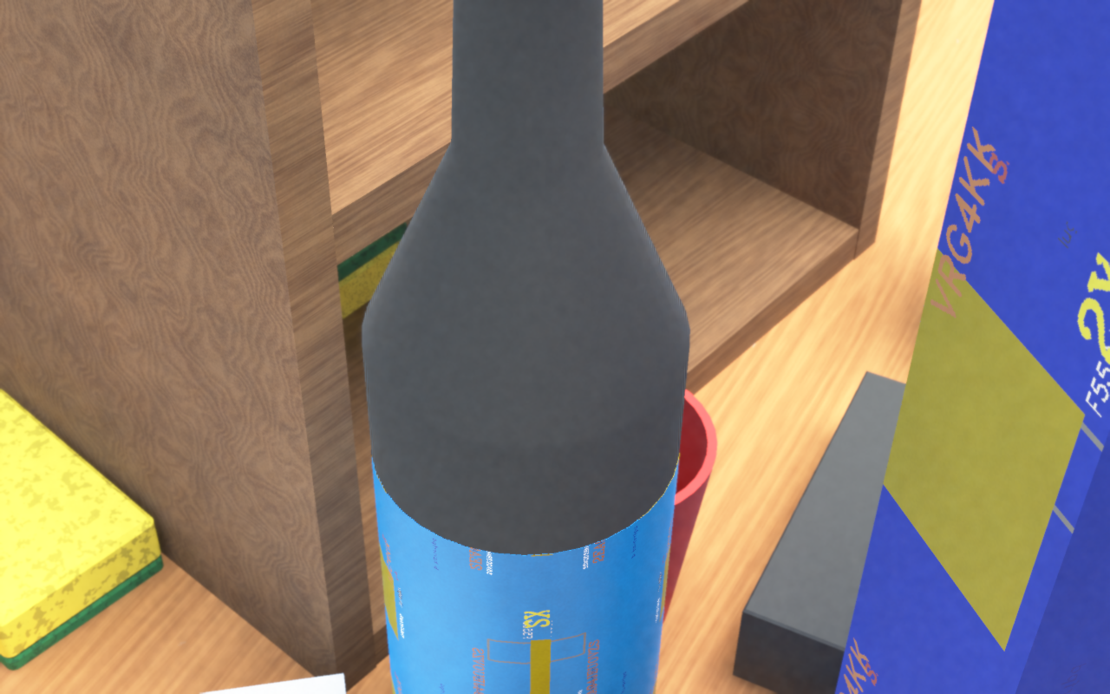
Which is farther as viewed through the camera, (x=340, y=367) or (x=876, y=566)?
(x=340, y=367)

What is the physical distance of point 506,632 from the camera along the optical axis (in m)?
0.386

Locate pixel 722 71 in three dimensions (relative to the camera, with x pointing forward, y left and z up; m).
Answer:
(0.678, -0.071, 0.117)

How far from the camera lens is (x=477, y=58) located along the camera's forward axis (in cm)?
30.7

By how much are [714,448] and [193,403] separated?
0.158 m

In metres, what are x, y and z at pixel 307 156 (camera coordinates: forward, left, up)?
(0.380, 0.059, 0.045)

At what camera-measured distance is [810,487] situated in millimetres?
539

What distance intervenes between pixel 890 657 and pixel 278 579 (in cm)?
20.8

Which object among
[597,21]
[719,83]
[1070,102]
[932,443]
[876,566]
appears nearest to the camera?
[1070,102]

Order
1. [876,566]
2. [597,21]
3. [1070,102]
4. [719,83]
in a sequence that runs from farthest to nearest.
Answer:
[719,83], [876,566], [597,21], [1070,102]

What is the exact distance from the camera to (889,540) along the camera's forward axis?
0.358 metres

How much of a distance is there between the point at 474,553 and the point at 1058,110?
0.558ft

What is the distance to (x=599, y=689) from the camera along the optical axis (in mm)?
410

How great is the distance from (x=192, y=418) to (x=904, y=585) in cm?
22.6

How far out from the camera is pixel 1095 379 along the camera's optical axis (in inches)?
10.65

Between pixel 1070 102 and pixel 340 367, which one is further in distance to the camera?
pixel 340 367

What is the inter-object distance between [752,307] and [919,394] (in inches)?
12.06

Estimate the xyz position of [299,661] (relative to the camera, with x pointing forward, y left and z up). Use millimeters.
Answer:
(523, 84, -103)

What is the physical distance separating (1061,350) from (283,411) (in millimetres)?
227

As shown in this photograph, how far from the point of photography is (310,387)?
1.390 ft

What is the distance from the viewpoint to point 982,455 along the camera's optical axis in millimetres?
311

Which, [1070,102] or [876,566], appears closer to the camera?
[1070,102]

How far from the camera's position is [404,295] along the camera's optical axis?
346 mm
